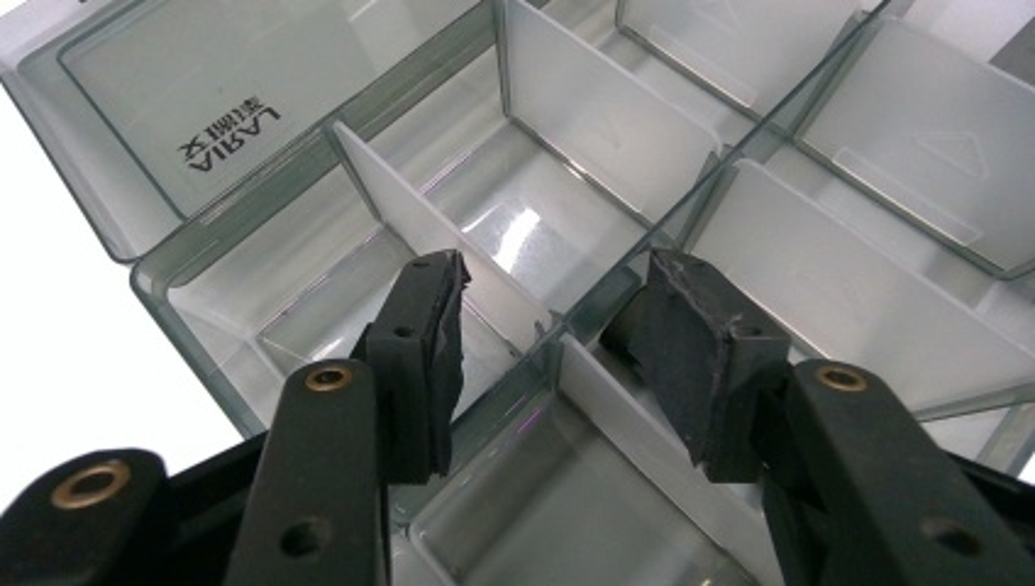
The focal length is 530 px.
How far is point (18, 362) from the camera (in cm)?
13.7
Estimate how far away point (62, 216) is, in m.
0.154
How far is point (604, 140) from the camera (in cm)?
13.0
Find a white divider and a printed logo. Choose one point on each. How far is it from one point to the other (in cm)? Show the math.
White divider: at (379, 177), depth ≈ 10.8 cm
Printed logo: at (213, 145), depth ≈ 14.0 cm
Gap across the image ≈ 5.5 cm
Depth gap = 14.0 - 10.8 = 3.2 cm
Distance = √(gap across the image² + depth gap²) = √(5.5² + 3.2²) = 6.4 cm
